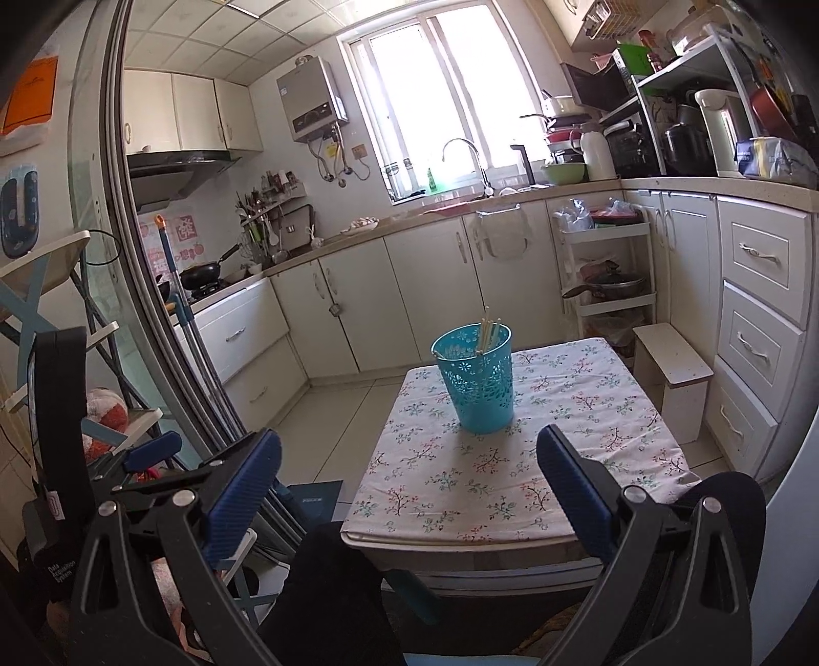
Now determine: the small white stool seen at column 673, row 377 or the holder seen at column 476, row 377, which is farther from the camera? small white stool
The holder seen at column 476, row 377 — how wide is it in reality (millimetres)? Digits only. 110
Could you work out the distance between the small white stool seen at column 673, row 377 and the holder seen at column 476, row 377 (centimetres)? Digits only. 65.6
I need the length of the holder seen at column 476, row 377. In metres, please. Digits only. 0.192
